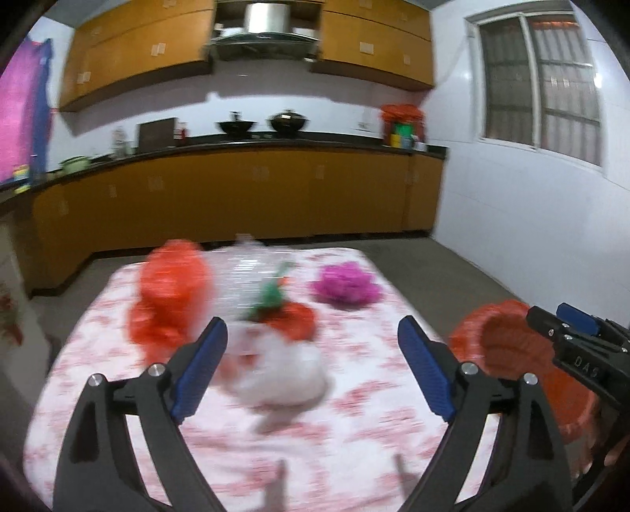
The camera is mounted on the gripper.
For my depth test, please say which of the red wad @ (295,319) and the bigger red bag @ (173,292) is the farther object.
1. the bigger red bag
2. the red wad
2
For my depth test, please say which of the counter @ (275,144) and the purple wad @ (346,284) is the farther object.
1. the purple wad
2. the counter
2
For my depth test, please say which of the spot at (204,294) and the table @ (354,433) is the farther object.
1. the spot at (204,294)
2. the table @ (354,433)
1
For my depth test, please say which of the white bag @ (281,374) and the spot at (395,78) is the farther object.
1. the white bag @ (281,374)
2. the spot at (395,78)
2
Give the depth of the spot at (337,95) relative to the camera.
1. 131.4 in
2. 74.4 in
2
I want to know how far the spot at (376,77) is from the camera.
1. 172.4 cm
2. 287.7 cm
1
